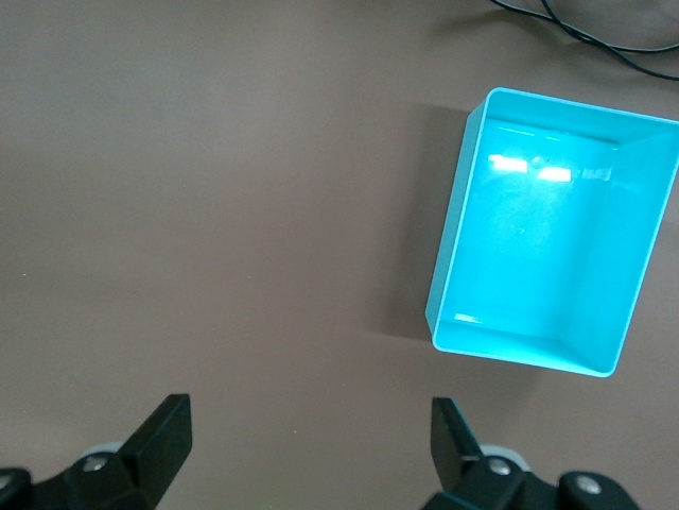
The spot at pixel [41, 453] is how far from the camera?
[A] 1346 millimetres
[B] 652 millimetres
[B] 652 millimetres

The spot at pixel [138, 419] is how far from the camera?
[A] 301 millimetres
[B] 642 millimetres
[B] 642 millimetres

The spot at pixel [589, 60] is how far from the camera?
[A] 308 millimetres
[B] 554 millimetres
[B] 554 millimetres

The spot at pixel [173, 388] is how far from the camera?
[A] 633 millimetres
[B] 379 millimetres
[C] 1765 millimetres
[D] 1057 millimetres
[A] 633 millimetres

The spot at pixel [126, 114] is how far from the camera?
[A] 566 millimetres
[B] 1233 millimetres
[A] 566 millimetres

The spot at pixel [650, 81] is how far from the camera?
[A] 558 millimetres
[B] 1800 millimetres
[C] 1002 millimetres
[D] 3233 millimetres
[A] 558 millimetres

